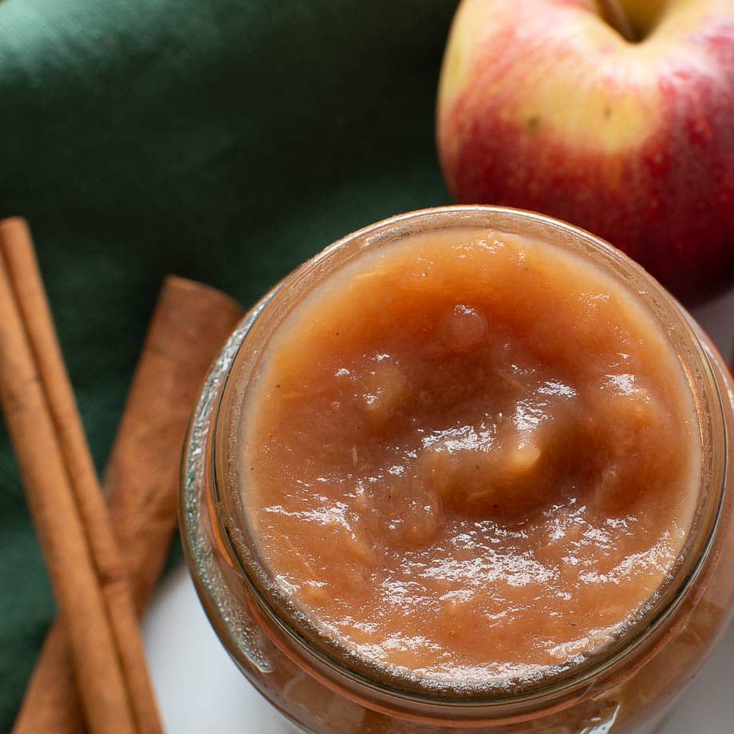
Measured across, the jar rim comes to 0.073 meters.
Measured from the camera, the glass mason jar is 0.284 meters away.
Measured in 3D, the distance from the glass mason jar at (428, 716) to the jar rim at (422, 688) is 0.008 meters.
